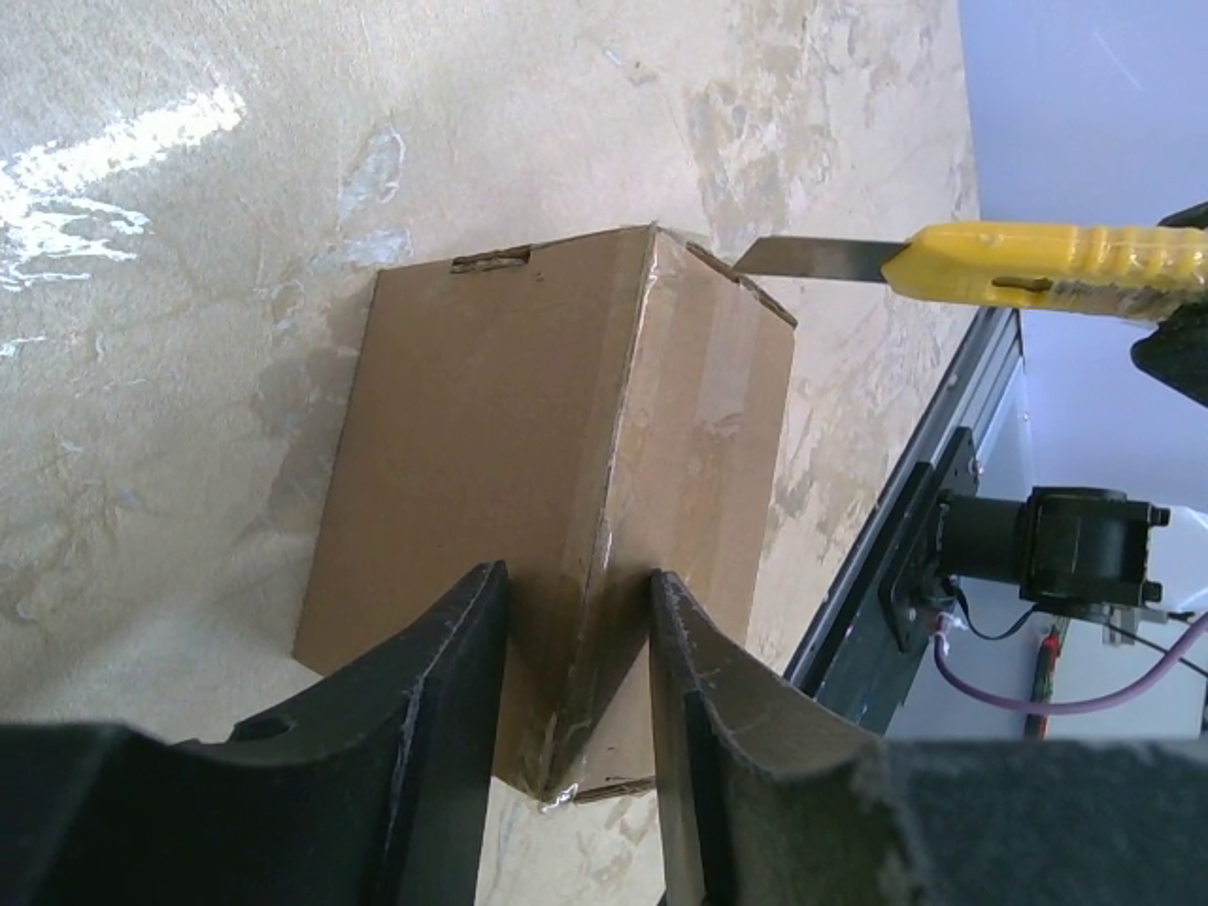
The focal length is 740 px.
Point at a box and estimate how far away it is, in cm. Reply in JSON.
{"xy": [569, 404], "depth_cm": 14.7}
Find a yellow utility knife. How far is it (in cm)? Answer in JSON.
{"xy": [1125, 272], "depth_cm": 11.1}
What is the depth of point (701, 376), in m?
0.154
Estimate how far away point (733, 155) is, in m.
0.338
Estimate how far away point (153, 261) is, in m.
0.165
